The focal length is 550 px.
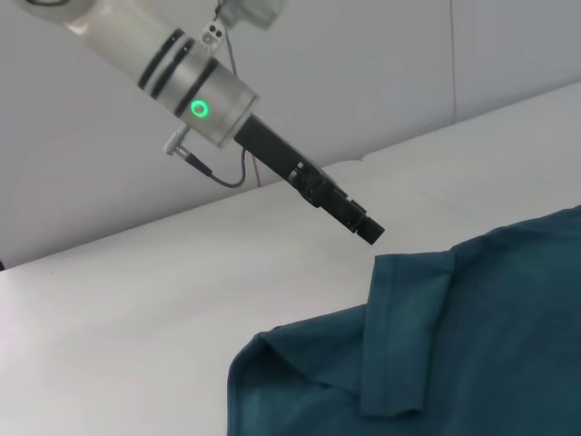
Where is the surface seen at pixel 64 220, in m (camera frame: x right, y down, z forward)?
(-0.334, 0.001, 0.802)

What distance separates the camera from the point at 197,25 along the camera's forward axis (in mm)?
762

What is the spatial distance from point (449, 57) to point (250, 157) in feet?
1.26

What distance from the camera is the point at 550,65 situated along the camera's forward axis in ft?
3.38

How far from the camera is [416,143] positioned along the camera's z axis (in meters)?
0.94

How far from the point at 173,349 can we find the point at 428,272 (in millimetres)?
268

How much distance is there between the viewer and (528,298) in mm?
511

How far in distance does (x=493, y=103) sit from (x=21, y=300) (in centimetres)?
83.9

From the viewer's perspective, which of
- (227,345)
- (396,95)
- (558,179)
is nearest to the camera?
(227,345)

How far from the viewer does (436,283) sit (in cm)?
54.9

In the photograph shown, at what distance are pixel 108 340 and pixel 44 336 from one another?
0.278ft

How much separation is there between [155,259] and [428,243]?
0.35 metres

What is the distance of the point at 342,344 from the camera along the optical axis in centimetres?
50.5

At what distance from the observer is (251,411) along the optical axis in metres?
0.45

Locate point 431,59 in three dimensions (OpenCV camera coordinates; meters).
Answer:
(0.228, -0.269, 0.929)

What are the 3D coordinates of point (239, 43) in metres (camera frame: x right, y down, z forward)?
(-0.081, -0.254, 0.795)

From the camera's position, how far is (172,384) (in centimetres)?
50.6

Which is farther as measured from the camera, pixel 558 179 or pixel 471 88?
pixel 471 88

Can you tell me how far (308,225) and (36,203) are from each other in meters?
0.38

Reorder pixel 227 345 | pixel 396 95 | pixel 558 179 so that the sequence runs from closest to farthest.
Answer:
pixel 227 345 → pixel 558 179 → pixel 396 95

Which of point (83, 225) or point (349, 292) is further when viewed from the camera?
point (83, 225)

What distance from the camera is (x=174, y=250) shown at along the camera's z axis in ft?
2.44

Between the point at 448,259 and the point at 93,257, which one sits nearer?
the point at 448,259
